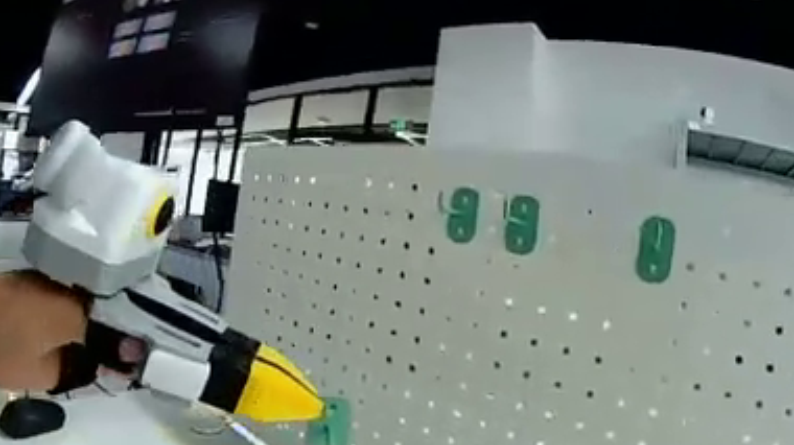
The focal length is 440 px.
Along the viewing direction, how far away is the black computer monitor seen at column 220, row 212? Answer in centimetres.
277.3 centimeters.

